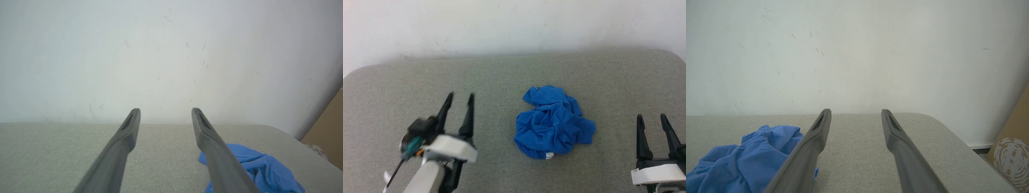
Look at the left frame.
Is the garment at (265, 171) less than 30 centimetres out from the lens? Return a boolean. True
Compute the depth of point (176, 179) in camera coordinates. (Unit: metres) 0.250 metres.
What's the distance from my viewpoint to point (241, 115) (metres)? 0.668 metres.
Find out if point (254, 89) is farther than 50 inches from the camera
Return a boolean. False
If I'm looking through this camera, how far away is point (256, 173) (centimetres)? 22.0 centimetres.
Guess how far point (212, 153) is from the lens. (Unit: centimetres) 6.8 centimetres.
